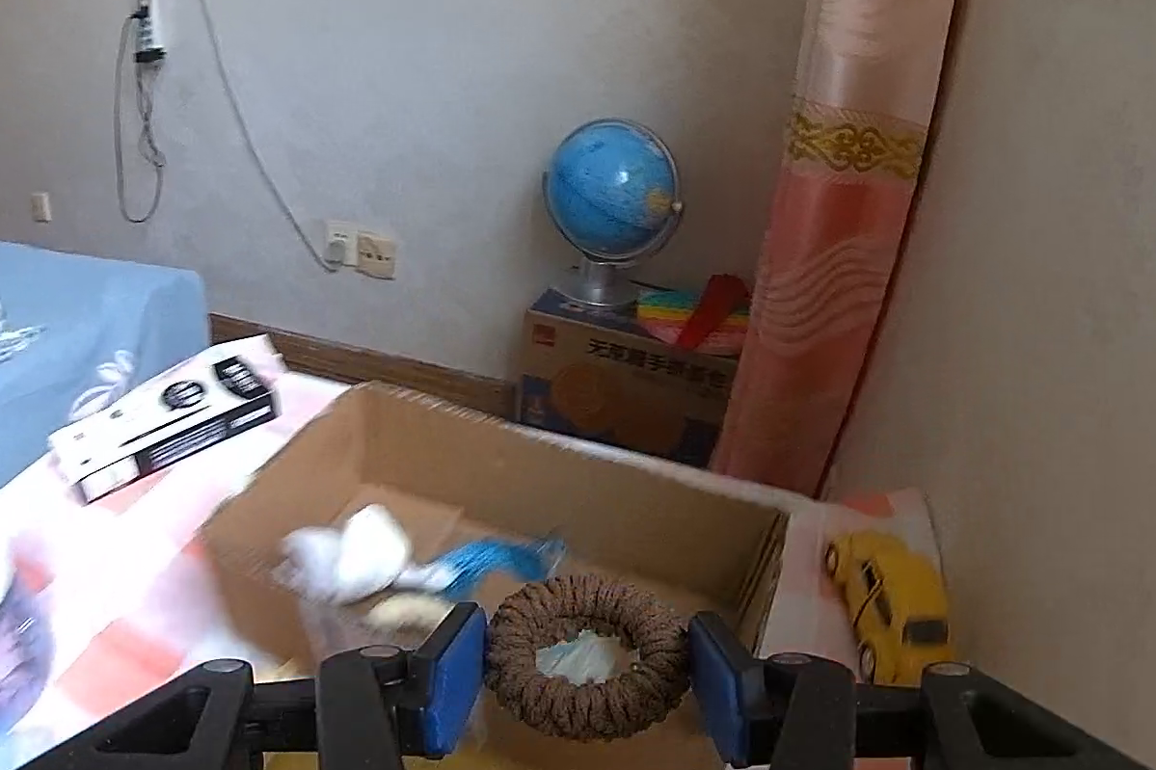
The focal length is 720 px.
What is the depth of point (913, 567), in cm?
34.5
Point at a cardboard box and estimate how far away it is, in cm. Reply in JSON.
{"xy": [600, 377], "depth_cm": 107.8}
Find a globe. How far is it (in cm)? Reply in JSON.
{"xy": [610, 181], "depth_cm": 96.0}
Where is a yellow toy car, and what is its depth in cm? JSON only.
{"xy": [894, 595], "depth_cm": 33.2}
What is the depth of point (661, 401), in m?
1.067
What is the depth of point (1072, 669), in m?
0.228
